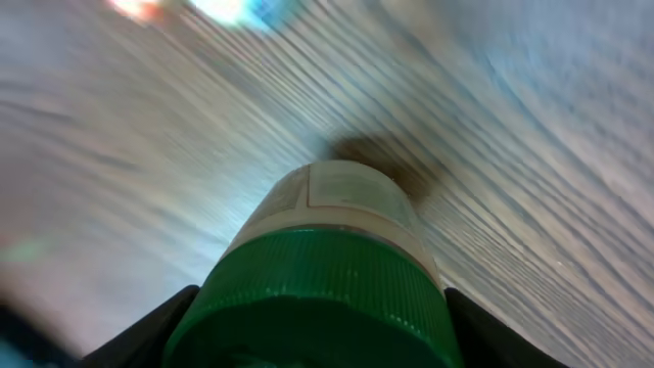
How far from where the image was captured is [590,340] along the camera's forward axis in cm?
16.5

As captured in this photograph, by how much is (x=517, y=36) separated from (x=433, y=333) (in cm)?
12.5

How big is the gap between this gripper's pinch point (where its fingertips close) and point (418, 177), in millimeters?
88

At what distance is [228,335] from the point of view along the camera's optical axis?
6.2 cm

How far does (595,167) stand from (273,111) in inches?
5.77

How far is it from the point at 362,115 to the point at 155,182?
0.442 feet

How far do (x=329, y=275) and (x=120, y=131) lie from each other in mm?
190

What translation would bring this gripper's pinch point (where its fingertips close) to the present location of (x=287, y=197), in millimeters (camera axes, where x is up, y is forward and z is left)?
(30, 2, 10)

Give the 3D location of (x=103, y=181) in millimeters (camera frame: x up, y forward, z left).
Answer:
(1, 215, 144)

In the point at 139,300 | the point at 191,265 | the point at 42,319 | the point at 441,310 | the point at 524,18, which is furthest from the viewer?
the point at 42,319

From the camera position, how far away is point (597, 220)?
146 millimetres

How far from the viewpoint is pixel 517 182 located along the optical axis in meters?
0.149

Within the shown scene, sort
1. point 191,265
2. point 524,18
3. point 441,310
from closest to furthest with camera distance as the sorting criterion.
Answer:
point 441,310 < point 524,18 < point 191,265

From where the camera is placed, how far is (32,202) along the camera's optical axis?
24.1cm

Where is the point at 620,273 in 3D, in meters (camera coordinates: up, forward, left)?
(-0.042, 0.150, -0.136)

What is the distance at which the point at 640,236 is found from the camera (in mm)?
143

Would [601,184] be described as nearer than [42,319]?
Yes

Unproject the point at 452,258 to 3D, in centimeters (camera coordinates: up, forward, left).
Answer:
(-3.9, 16.9, -6.6)

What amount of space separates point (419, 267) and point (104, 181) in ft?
0.709

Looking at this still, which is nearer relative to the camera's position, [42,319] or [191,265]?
[191,265]

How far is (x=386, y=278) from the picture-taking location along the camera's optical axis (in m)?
0.067

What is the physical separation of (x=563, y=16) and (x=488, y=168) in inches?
2.53

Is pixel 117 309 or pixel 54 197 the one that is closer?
pixel 54 197

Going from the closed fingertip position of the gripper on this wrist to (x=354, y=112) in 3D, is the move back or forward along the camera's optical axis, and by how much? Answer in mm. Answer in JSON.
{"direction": "forward", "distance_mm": 63}

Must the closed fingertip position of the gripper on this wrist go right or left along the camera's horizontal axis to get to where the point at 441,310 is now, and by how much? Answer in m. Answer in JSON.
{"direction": "right", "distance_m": 0.027}

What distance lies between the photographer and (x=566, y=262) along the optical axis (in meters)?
0.155

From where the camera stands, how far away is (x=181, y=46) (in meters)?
0.170
